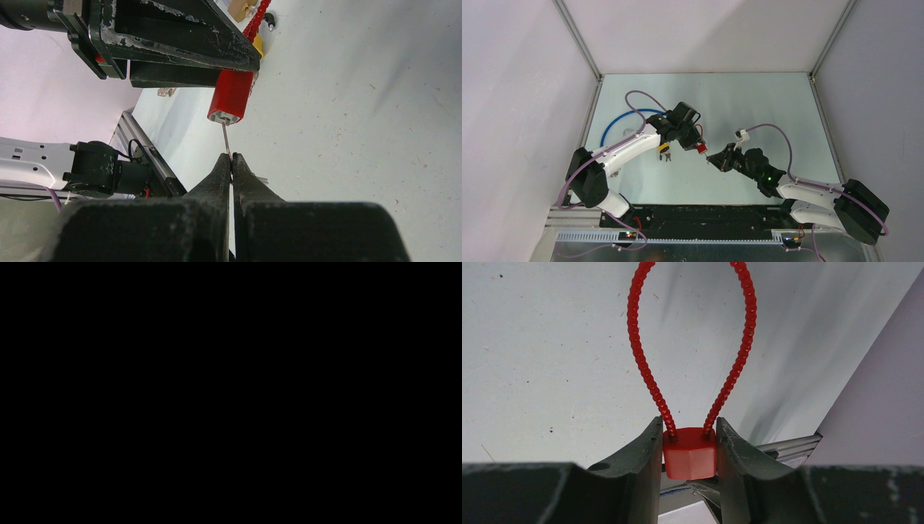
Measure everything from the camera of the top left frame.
What distance is the point at <431, 140> from the camera at in cm? Just the number.
18
Give the depth of the point at <64, 155> relative to the camera. [cm] Just the number.
36
For the point at <182, 141> and the red lock at <230, 99>, whose distance to the camera is larger?
point at <182, 141>
What's the camera's distance to the point at <414, 12> in cm? Just the number.
22
